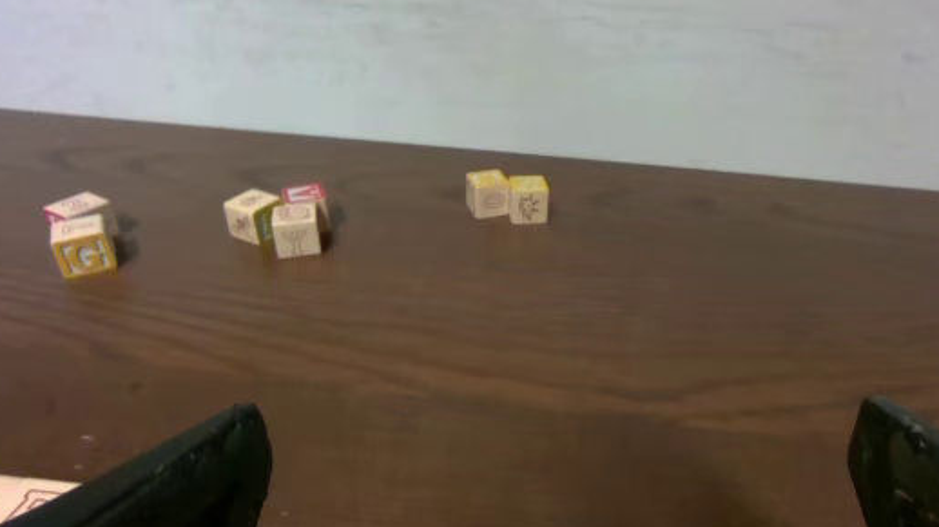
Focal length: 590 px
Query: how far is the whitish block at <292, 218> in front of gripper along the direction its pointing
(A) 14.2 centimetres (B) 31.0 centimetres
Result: B
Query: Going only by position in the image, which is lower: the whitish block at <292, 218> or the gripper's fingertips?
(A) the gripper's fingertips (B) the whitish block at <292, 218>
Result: A
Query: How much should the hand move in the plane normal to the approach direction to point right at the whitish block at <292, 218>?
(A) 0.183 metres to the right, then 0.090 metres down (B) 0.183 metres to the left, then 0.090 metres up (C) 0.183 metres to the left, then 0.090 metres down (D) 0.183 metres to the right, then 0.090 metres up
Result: C
